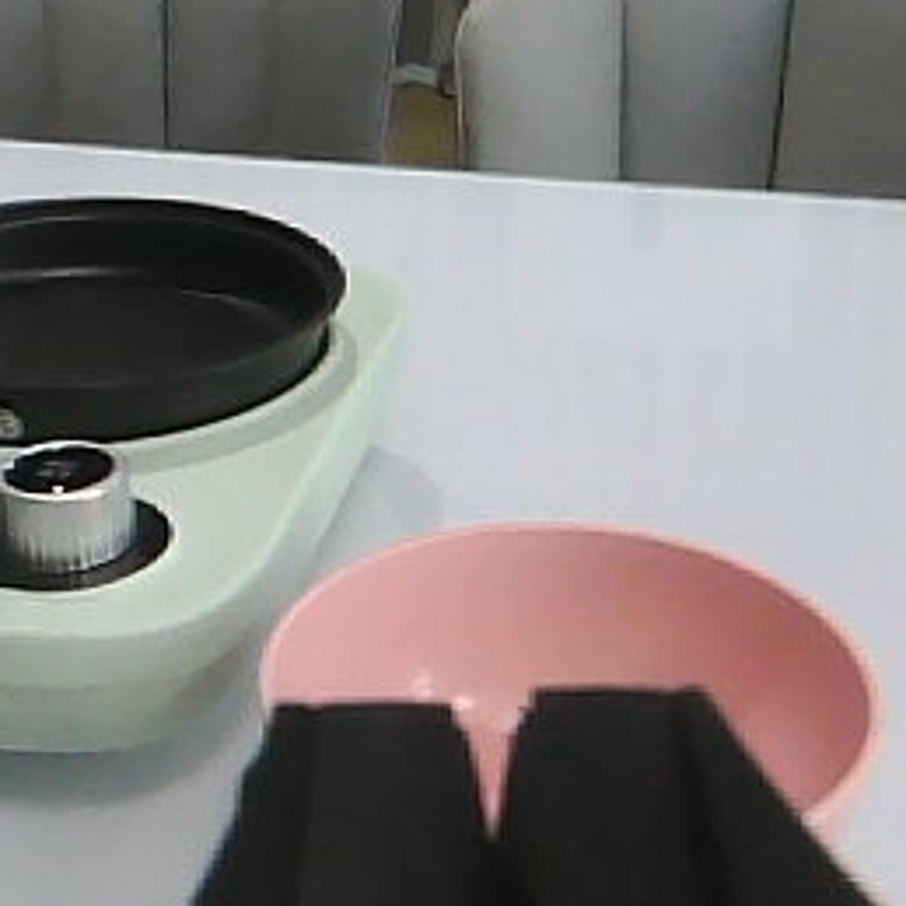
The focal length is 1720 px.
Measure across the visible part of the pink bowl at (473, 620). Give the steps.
True span ≈ 13.0 cm
Edge pixels: (267, 653), (872, 685)
Span in the image = √((872 − 267)² + (685 − 653)²) = 606 px
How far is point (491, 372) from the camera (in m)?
0.673
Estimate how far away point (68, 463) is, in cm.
41.3
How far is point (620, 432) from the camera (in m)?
0.625
